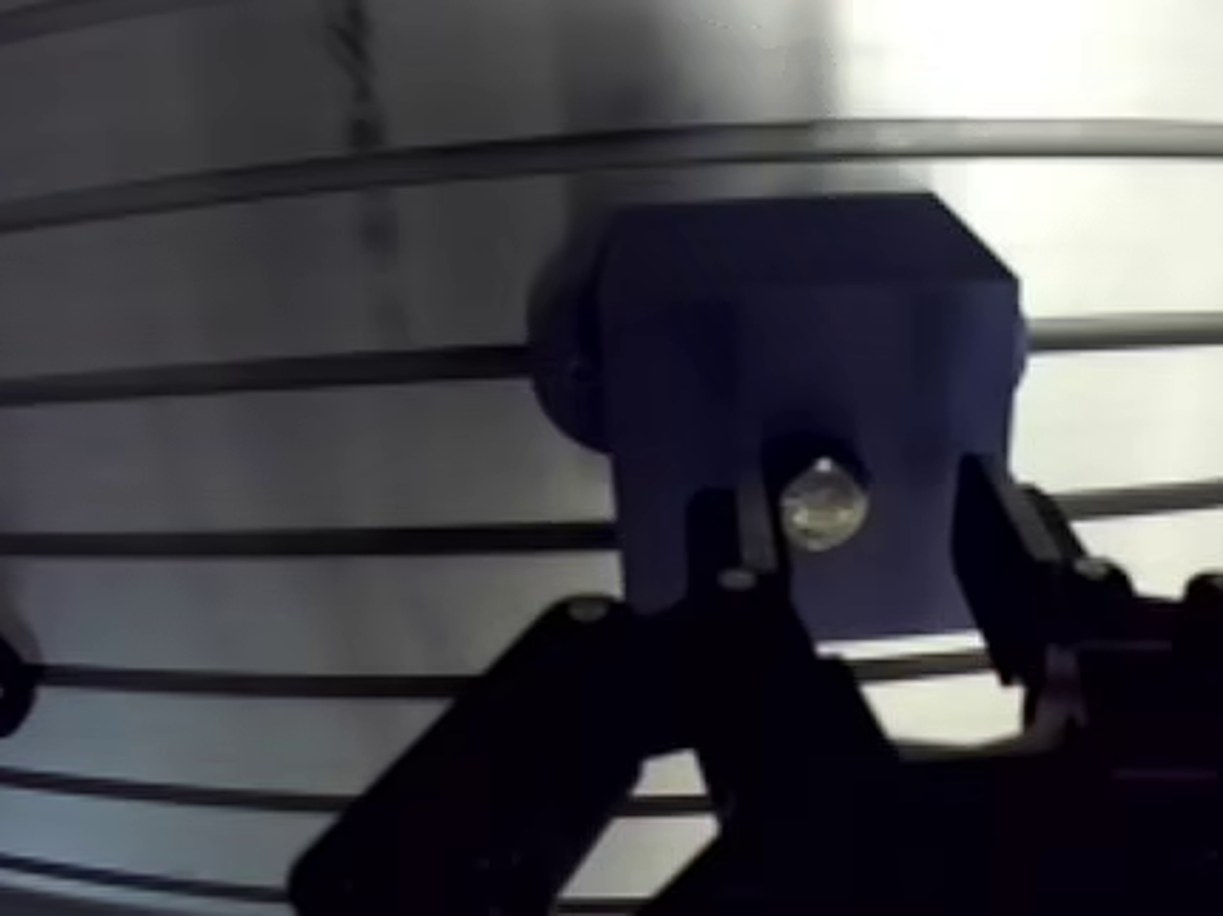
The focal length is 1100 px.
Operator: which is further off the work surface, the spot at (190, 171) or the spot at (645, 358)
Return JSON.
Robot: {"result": "spot at (645, 358)"}
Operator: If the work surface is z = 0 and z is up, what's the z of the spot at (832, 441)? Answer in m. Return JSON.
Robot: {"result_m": 0.076}
